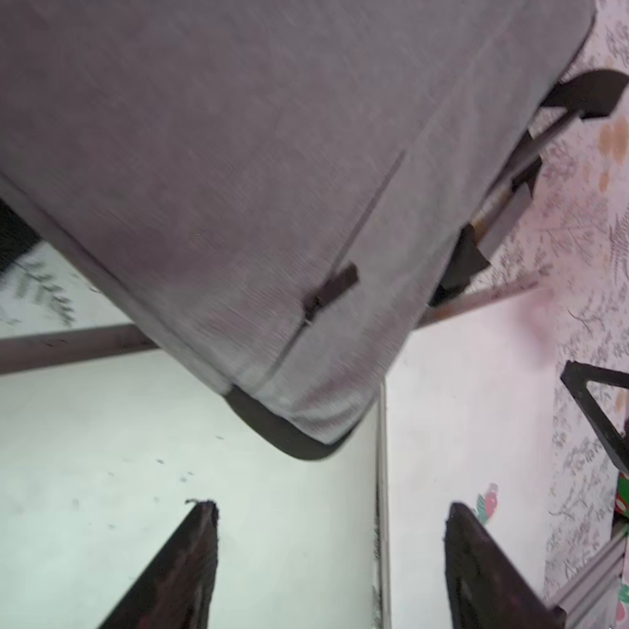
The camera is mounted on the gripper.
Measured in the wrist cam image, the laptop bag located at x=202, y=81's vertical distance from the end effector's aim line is 8.0 centimetres up.
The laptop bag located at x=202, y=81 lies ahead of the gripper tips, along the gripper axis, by 8.4 centimetres.
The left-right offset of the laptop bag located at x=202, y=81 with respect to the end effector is 4.2 centimetres left.
